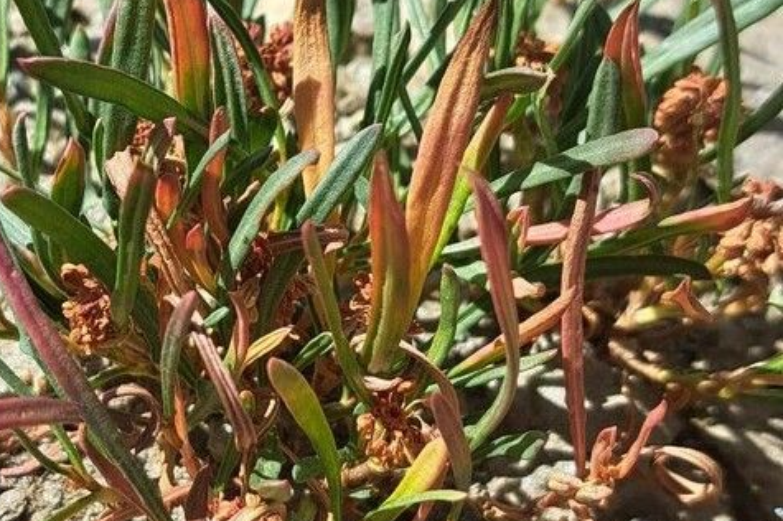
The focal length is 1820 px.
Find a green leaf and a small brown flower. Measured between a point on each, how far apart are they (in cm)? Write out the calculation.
Green leaf: at (71, 378), depth ≈ 17.3 cm
Small brown flower: at (755, 239), depth ≈ 20.6 cm
Offset in the image plane ≈ 7.5 cm
Depth offset = 20.6 - 17.3 = 3.3 cm
Straight-line distance = √(offset in the image plane² + depth offset²) = √(7.5² + 3.3²) = 8.2 cm
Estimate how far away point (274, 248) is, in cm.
19.8
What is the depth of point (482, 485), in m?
0.21
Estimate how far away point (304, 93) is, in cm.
20.6
